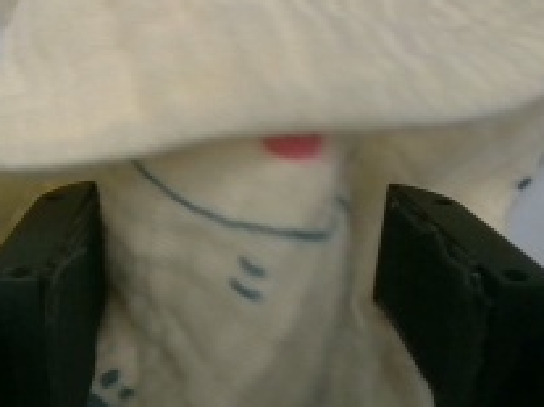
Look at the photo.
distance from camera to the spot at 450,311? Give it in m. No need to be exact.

Close to 0.08 m.

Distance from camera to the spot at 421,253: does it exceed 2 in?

Yep

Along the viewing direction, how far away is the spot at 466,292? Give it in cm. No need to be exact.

Roughly 8 cm.

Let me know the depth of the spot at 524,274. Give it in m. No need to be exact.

Around 0.08 m.

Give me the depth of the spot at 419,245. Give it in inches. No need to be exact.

Depth: 4 in.

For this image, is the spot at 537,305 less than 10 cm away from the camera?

Yep

